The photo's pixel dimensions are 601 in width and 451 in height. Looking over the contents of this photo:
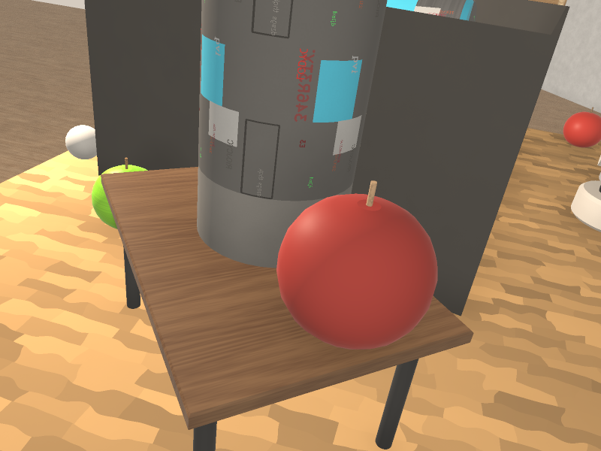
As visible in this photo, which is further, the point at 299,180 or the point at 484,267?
the point at 484,267

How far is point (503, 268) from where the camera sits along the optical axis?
0.489 m

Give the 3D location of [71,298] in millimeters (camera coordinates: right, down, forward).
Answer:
(-172, 54, 375)

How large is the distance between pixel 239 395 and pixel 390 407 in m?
0.121

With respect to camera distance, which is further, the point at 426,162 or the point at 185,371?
the point at 426,162

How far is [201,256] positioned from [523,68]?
0.236m

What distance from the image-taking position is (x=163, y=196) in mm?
321

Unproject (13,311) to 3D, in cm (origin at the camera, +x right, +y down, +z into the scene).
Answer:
(-20.4, 6.1, 35.5)

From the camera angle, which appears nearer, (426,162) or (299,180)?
(299,180)

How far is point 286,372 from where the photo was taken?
0.659 feet

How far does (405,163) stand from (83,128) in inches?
15.24

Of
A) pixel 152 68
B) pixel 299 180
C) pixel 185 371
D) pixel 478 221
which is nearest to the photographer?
pixel 185 371

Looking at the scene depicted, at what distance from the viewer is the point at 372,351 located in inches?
8.57

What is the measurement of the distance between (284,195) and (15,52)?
4.073m

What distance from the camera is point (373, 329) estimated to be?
18.8 cm

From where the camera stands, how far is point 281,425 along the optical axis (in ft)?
0.978

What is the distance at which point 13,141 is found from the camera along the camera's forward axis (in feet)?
7.161

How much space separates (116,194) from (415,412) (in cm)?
23.5

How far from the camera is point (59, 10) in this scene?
17.684 feet

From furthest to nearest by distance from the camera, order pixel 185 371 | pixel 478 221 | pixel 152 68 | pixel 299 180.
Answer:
pixel 152 68 > pixel 478 221 > pixel 299 180 > pixel 185 371

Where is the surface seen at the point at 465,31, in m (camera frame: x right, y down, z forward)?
(0.109, -0.128, 0.330)

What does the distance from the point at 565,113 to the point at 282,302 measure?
4360 mm

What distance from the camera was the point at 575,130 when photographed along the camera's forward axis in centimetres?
86.5
